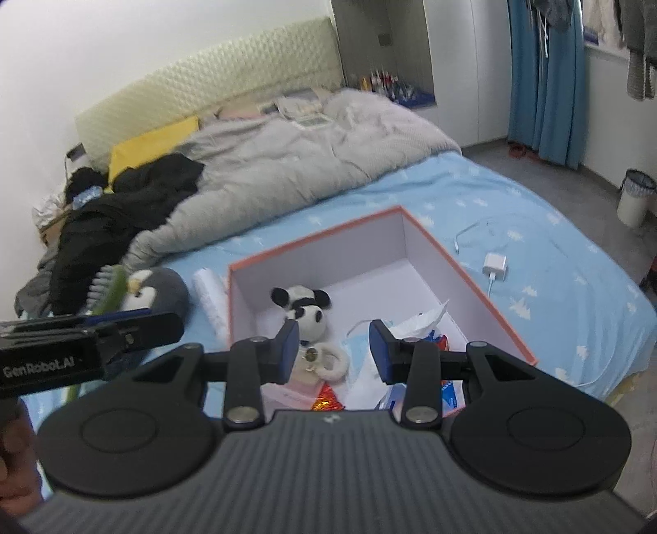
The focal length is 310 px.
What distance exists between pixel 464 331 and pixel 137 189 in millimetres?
1095

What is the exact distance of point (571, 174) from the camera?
162.1 centimetres

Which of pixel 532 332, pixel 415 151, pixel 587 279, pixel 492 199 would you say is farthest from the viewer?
pixel 415 151

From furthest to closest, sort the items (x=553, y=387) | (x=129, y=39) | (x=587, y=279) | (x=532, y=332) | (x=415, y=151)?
1. (x=129, y=39)
2. (x=415, y=151)
3. (x=587, y=279)
4. (x=532, y=332)
5. (x=553, y=387)

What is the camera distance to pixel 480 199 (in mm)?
662

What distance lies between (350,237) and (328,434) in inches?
18.19

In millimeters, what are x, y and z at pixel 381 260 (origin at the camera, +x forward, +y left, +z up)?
(550, -87, -10)

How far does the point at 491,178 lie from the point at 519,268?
332mm

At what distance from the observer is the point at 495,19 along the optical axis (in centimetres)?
134.9

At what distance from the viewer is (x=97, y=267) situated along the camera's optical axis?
2.016ft

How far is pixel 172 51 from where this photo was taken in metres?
1.41

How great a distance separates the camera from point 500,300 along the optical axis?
1.447 ft

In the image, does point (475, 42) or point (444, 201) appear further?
point (475, 42)

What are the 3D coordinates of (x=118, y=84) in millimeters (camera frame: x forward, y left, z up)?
(1388, 1413, 1123)

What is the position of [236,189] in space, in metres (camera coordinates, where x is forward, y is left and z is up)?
(0.717, 0.240, 0.162)

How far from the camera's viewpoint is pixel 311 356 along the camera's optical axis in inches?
15.90

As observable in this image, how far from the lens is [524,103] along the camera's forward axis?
1694 millimetres

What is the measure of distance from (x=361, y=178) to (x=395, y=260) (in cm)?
30.2

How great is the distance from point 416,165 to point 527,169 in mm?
1489

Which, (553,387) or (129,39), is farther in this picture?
(129,39)

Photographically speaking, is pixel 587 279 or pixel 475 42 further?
pixel 475 42

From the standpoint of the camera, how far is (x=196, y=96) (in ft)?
5.17

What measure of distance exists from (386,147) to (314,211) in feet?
1.04
